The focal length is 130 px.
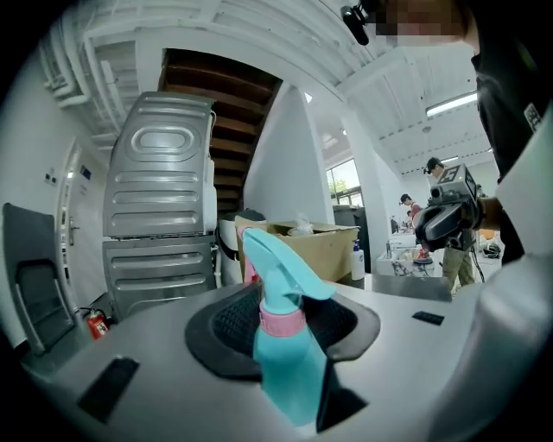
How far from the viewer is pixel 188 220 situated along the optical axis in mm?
514

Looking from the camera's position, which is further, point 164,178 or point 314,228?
point 314,228

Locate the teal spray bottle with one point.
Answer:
(289, 380)

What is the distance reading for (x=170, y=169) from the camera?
0.477 metres

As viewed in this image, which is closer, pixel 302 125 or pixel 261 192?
pixel 302 125

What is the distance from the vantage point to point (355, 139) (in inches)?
57.18

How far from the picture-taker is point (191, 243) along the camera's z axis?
19.93 inches

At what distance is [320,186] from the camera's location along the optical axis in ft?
3.244

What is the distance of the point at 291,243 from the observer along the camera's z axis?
0.472 metres

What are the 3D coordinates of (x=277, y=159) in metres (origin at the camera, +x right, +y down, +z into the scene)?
(-0.004, -0.720, 1.475)

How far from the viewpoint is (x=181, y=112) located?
1.629 feet

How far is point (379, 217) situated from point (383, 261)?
670mm

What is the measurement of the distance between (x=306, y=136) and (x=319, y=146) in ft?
0.515

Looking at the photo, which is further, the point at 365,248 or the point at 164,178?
the point at 365,248

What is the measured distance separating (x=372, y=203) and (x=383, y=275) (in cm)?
115.7

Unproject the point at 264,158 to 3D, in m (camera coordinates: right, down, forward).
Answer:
(-0.189, -0.868, 1.746)

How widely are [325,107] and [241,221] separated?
2.147 m

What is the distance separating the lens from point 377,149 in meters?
2.525
